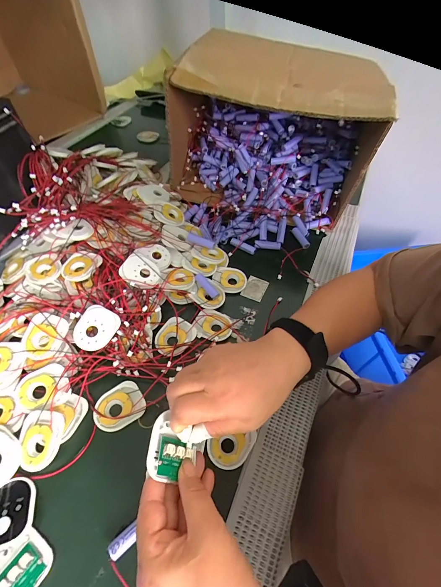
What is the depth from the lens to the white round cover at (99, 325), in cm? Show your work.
Edges: (108, 309), (82, 350)
True size parallel to the image plane ≈ 6.4 cm
Size in the image = √((108 - 82)² + (350 - 309)²) = 49 px
Focal length ≈ 270 px
Distance from the camera = focal length × true size / size in the image = 270 × 6.4 / 49 = 35.3 cm
